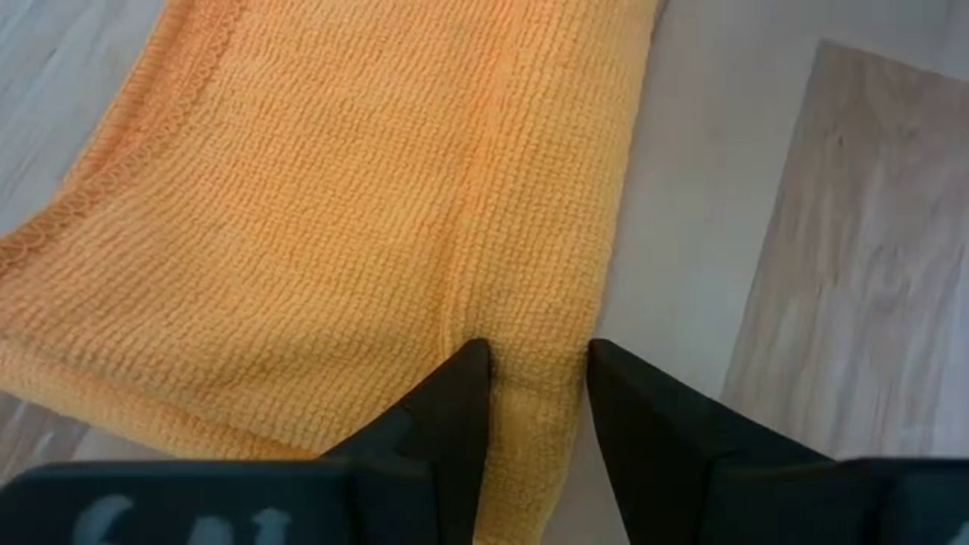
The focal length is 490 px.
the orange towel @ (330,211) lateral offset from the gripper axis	Left: 5 cm.
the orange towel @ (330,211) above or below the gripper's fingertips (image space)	Above.
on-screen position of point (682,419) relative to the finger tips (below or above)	Below.
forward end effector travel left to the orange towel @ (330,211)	2 cm.
